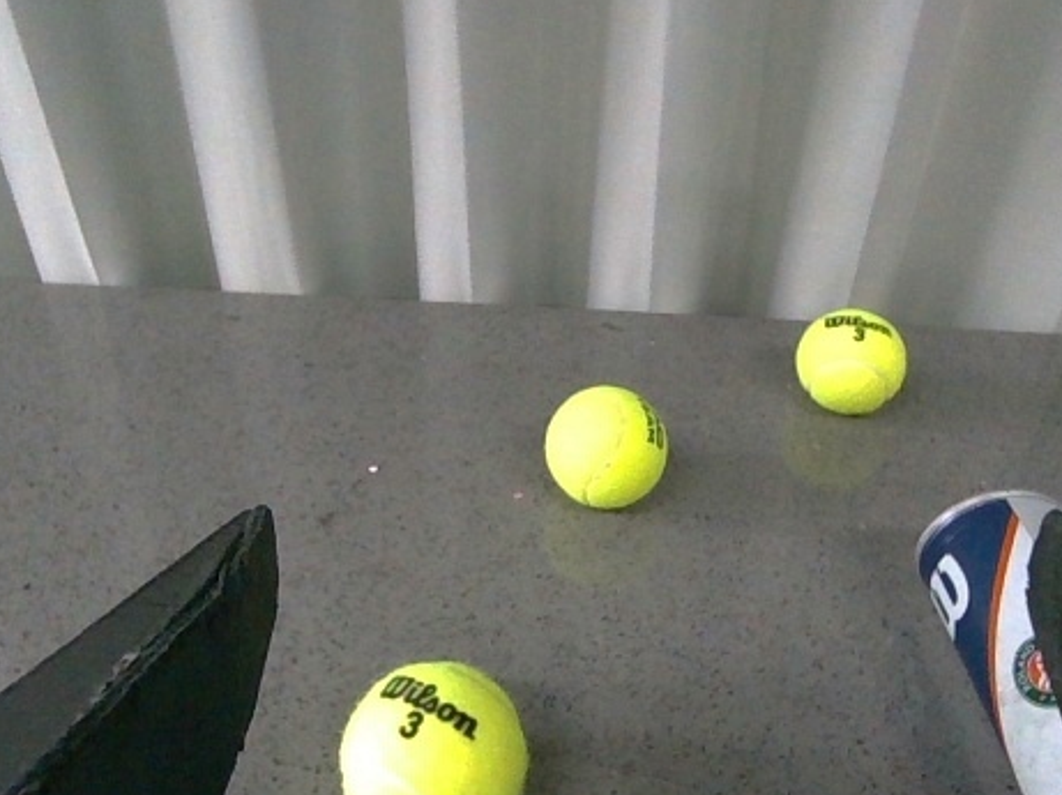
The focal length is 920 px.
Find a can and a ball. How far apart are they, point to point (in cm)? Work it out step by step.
Can: at (973, 549), depth: about 35.8 cm
Ball: at (431, 761), depth: about 31.2 cm
Difference across the image: about 21.5 cm
Depth difference = 35.8 - 31.2 = 4.6 cm
Distance = sqrt(difference across the image^2 + depth difference^2) = sqrt(21.5^2 + 4.6^2) = 22.0 cm
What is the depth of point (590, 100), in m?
0.638
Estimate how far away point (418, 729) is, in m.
0.318
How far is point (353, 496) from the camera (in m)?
0.511
